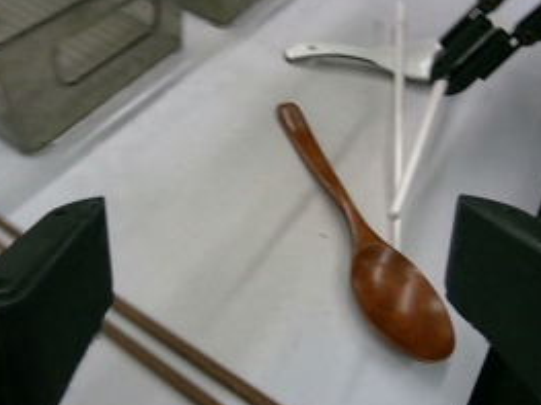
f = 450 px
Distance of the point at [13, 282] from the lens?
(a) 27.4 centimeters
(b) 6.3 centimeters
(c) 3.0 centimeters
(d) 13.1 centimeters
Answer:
b
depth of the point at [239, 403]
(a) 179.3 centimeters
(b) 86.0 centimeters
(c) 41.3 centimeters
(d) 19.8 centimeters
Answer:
d
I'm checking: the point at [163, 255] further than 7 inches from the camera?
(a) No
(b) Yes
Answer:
b
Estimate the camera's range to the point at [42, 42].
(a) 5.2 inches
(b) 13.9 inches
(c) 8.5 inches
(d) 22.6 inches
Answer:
c
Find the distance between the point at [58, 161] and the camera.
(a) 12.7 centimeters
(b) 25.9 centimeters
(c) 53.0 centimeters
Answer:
b
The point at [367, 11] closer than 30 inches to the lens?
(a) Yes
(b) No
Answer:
a
